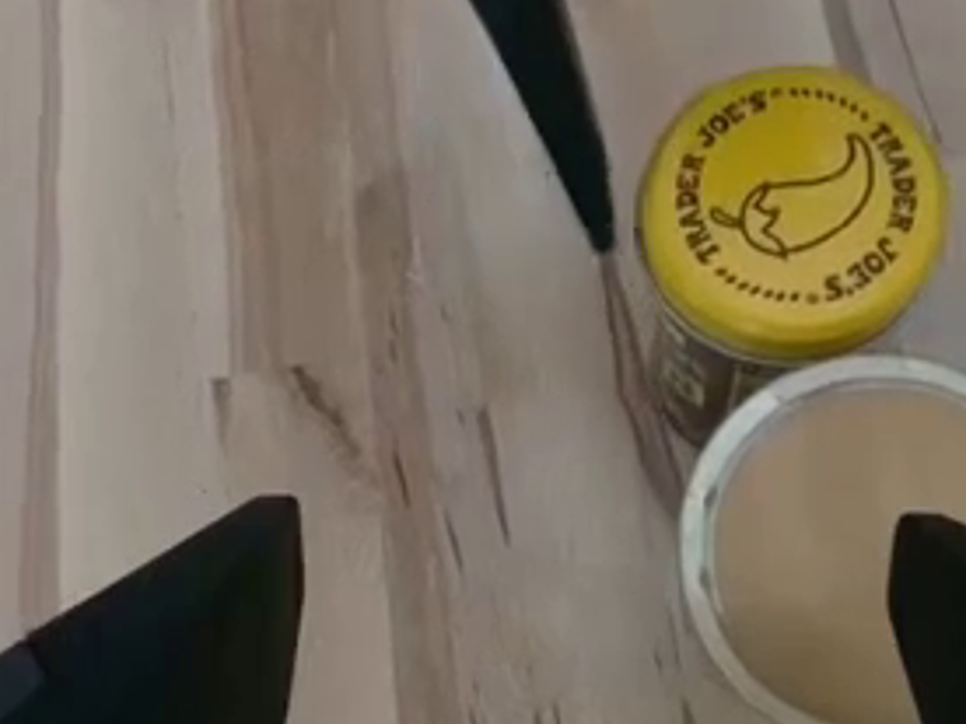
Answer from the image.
[request] Which vertical direction in the frame gets the yellow jar at (792, 183) over to the tan-lidded jar at (880, 438)?
[reply] Down.
[request] Must the yellow jar at (792, 183) go left or right to be in the horizontal centre of the picture?
[reply] Left.
[request] Please say which way the tan-lidded jar at (880, 438) must be moved horizontally for it to be centred in this photo.
[reply] Left.
